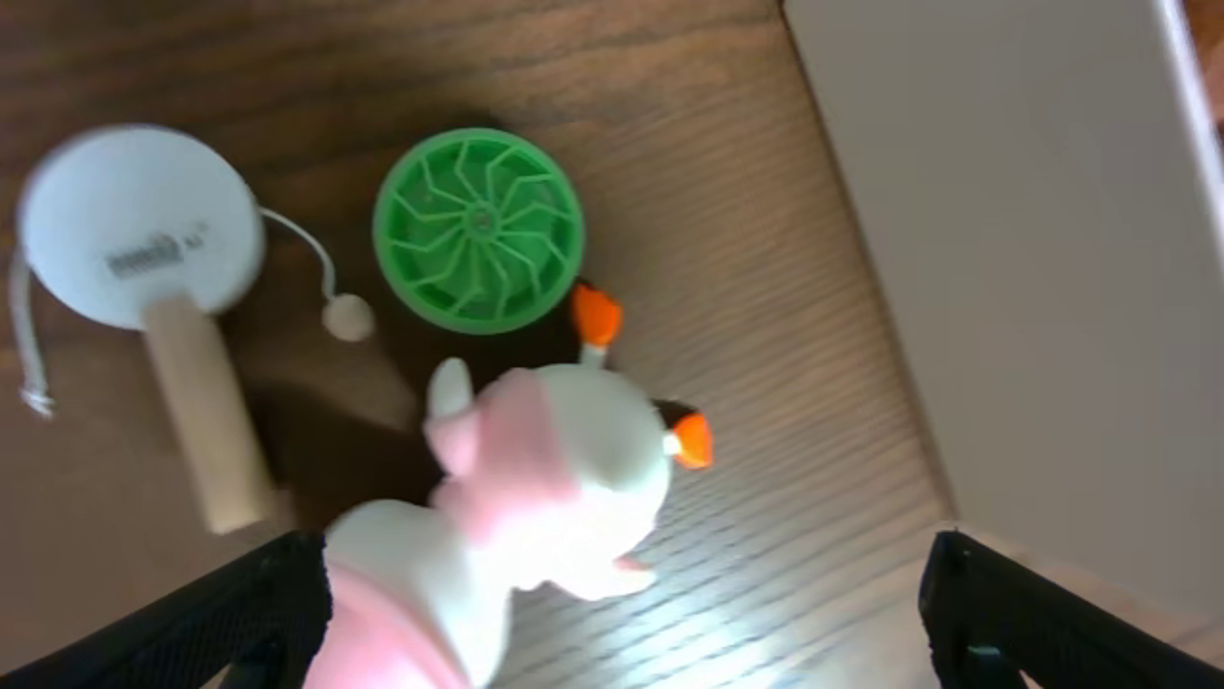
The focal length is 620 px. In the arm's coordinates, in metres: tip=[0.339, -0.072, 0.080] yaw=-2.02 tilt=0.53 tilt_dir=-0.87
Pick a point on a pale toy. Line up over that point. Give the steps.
Pale toy: at (555, 448)
Spot straight below the gripper: (565, 501)
Gap right in the image ≈ -0.002 m
Gap up in the image ≈ 0.011 m
Image right, in the arm's axes = (cos(yaw), sin(yaw)) = (cos(-2.02), sin(-2.02)) = (-0.434, -0.901)
Image up, in the arm's axes = (-sin(yaw), cos(yaw)) = (0.901, -0.434)
Move = gap right × image right + gap up × image up = -0.002 × (-0.434, -0.901) + 0.011 × (0.901, -0.434) = (0.011, -0.003) m
New position = tip + move = (0.339, -0.072) + (0.011, -0.003) = (0.350, -0.075) m
Length of the move = √(0.011² + (-0.003)²) = 0.011 m
Lined up already (within 0.02 m)? 0.011 < 0.02, so yes
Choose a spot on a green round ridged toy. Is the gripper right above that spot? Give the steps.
Green round ridged toy: at (479, 211)
Spot straight below the gripper: (565, 501)
Gap right in the image ≈ -0.020 m
Gap up in the image ≈ 0.068 m
Image right, in the arm's axes = (cos(yaw), sin(yaw)) = (cos(-2.02), sin(-2.02)) = (-0.434, -0.901)
Image up, in the arm's axes = (-sin(yaw), cos(yaw)) = (0.901, -0.434)
Move = gap right × image right + gap up × image up = -0.020 × (-0.434, -0.901) + 0.068 × (0.901, -0.434) = (0.070, -0.011) m
New position = tip + move = (0.339, -0.072) + (0.070, -0.011) = (0.409, -0.083) m
Length of the move = √(0.070² + (-0.011)²) = 0.071 m
Lined up (within 0.02 m)? 0.071 ≥ 0.02, so no
